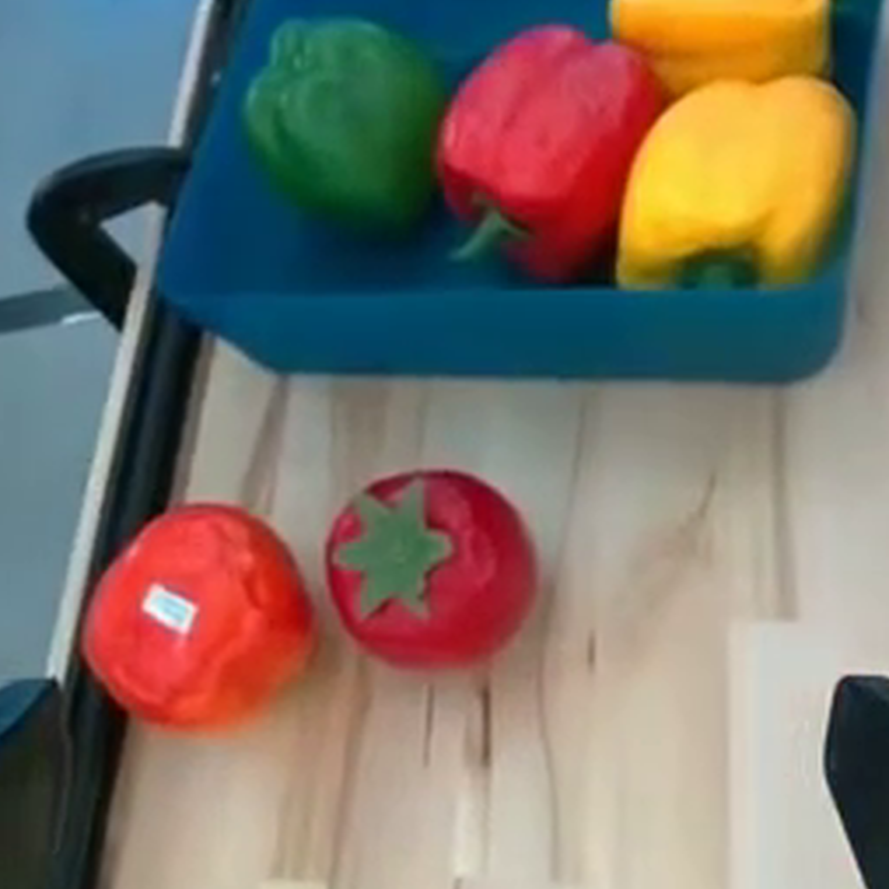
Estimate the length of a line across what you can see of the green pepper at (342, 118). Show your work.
Real span ≈ 7.4 cm
Endpoints: (329, 218), (356, 20)
Span in the image = √((356 − 329)² + (218 − 20)²) = 200 px
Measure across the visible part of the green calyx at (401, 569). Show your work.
Real span ≈ 4.2 cm
Endpoints: (368, 496), (422, 613)
Span in the image = √((422 − 368)² + (613 − 496)²) = 129 px
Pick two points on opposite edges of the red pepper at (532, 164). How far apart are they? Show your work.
Real span ≈ 7.8 cm
Endpoints: (502, 246), (580, 36)
Span in the image = √((580 − 502)² + (246 − 36)²) = 224 px
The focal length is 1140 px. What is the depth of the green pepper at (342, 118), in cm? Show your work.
Depth = focal length × real span ÷ span in the image = 1140 × 7.4 ÷ 200 = 42.2 cm
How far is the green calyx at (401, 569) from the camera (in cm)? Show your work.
Depth = focal length × real span ÷ span in the image = 1140 × 4.2 ÷ 129 = 37.1 cm
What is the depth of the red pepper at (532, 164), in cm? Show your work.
Depth = focal length × real span ÷ span in the image = 1140 × 7.8 ÷ 224 = 39.7 cm
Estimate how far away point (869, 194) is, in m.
0.407
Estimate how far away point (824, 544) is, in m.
0.366
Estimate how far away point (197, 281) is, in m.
0.458
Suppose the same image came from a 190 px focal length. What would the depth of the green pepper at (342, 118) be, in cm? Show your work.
Depth = focal length × real span ÷ span in the image = 190 × 7.4 ÷ 200 = 7.0 cm
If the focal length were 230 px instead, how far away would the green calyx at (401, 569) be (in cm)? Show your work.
Depth = focal length × real span ÷ span in the image = 230 × 4.2 ÷ 129 = 7.5 cm
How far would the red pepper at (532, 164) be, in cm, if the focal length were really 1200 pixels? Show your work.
Depth = focal length × real span ÷ span in the image = 1200 × 7.8 ÷ 224 = 41.8 cm
